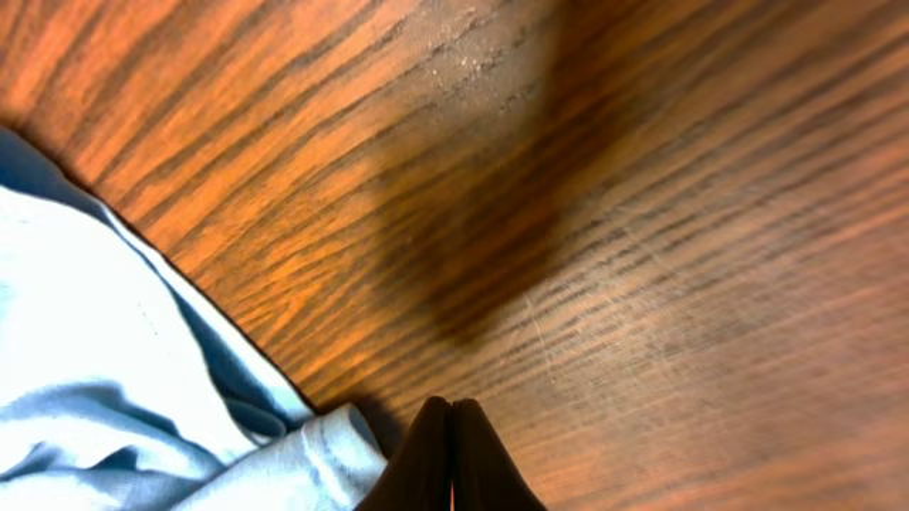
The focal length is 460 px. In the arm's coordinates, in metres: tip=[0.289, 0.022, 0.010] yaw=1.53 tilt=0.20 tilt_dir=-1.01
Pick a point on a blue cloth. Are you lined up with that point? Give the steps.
Blue cloth: pixel (156, 420)
Spot straight below the gripper: (462, 362)
Offset right in the picture ≈ -0.090 m
Offset up in the picture ≈ -0.034 m
Picture right, in the arm's axes = (cos(yaw), sin(yaw)) = (cos(1.53), sin(1.53)) = (0.041, 0.999)
Picture up, in the arm's axes = (-sin(yaw), cos(yaw)) = (-0.999, 0.041)
Move = offset right · picture right + offset up · picture up = -0.090 · (0.041, 0.999) + (-0.034) · (-0.999, 0.041) = (0.030, -0.091) m
New position = tip + move = (0.289, 0.022) + (0.030, -0.091) = (0.319, -0.069) m
Length of the move = √(0.030² + (-0.091)²) = 0.096 m
Lined up (within 0.02 m)? 0.096 ≥ 0.02, so no
